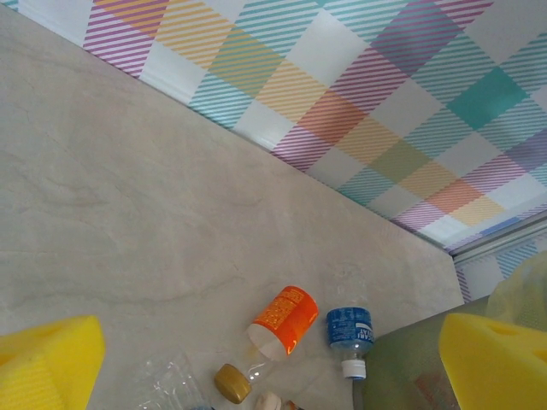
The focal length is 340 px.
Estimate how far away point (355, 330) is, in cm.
45.9
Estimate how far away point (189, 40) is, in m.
0.491
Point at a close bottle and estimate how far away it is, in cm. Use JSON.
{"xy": [274, 333], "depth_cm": 38.7}
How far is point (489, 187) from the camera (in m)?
0.695
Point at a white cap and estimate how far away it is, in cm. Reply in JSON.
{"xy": [354, 369], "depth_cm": 44.7}
